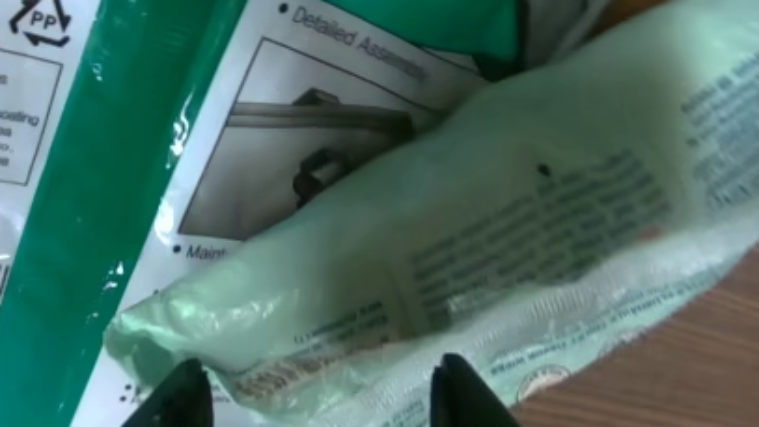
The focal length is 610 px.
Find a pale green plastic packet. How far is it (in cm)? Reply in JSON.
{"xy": [523, 235], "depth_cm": 9.0}
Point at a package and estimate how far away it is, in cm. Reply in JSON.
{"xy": [84, 43], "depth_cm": 9.2}
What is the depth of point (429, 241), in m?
0.09
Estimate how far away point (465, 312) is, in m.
0.09
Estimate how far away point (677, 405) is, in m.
0.19
